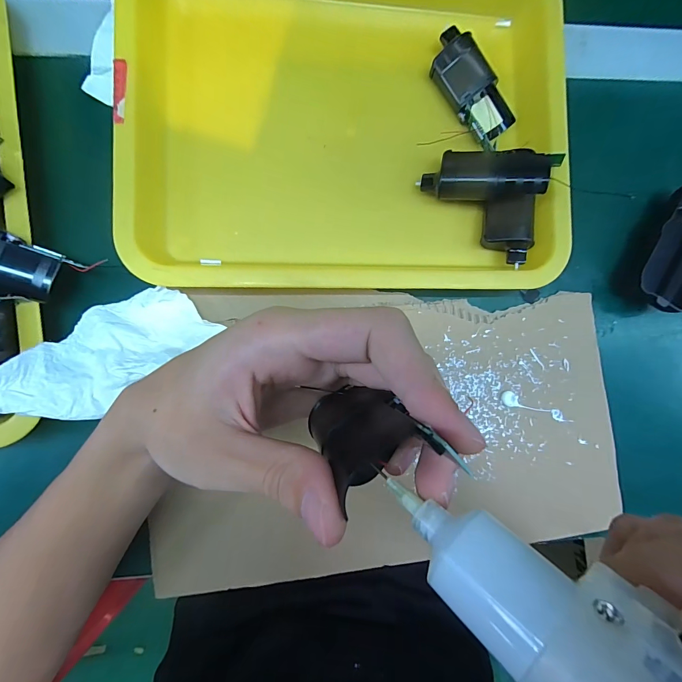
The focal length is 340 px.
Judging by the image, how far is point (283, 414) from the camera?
6.57 inches

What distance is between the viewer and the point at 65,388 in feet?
0.718

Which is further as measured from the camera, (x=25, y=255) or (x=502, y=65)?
(x=502, y=65)

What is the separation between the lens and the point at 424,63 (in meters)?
0.276

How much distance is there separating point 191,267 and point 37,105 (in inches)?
7.08

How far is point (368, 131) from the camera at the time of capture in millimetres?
279

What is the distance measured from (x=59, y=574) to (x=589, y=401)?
0.377m

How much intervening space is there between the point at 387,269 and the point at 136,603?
1245 mm

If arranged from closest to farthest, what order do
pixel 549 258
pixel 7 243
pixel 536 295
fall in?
pixel 7 243 → pixel 549 258 → pixel 536 295

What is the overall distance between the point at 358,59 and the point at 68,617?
16.83 inches

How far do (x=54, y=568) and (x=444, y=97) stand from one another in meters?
0.408

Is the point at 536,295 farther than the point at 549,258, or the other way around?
the point at 536,295

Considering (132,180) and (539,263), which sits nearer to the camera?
(132,180)

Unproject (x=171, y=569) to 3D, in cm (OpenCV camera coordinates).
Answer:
(-12.4, 16.8, 25.2)

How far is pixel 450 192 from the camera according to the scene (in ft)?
0.875

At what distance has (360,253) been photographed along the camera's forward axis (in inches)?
11.48

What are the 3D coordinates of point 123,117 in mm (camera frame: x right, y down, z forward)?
(-148, -152, 233)

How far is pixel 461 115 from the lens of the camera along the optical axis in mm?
281

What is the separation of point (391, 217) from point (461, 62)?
0.123 m

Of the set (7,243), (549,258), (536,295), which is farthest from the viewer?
(536,295)

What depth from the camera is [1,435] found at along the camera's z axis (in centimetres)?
22.1

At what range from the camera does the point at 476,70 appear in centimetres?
26.0

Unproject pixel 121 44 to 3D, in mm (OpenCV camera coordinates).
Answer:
(-150, -203, 235)
